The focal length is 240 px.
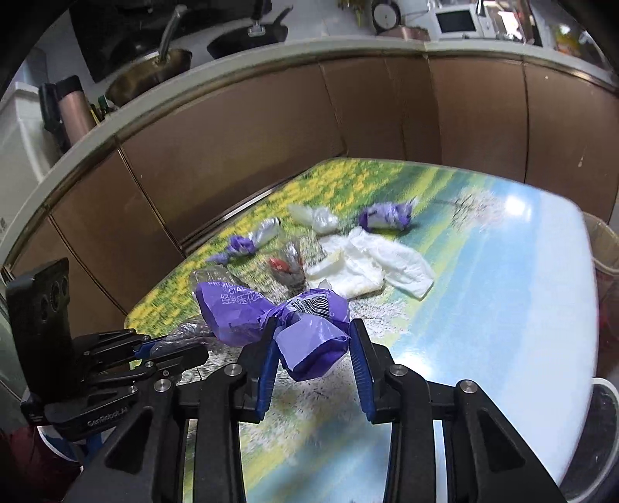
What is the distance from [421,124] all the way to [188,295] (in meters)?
1.039

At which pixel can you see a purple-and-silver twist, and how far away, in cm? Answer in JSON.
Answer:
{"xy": [248, 240], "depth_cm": 33.2}

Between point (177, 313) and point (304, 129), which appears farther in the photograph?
point (304, 129)

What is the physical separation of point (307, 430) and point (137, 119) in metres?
0.625

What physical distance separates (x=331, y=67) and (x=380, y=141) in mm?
325

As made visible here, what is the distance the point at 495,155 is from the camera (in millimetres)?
729

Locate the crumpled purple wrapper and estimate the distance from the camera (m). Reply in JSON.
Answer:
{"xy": [310, 333], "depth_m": 0.088}

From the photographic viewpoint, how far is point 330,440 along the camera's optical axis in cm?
13.8

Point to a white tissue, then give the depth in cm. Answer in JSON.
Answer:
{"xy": [371, 263], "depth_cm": 23.9}

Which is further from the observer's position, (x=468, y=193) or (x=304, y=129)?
(x=304, y=129)

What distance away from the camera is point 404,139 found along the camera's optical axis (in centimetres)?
81.1

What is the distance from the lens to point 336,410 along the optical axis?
6.12 inches

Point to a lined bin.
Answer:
(604,248)

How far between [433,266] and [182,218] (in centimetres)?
55.4

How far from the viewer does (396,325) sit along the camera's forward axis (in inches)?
7.71

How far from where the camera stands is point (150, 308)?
1.086ft

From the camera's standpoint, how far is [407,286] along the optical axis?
22.0cm

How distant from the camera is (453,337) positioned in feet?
0.550

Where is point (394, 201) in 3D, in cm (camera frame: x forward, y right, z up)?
(34.3, 12.0, 9.6)

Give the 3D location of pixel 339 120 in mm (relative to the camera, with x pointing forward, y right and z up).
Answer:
(635, 73, 436)

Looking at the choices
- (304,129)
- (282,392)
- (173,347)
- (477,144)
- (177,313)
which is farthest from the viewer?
(477,144)

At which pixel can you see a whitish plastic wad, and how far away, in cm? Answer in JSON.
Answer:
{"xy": [313, 217], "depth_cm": 31.6}
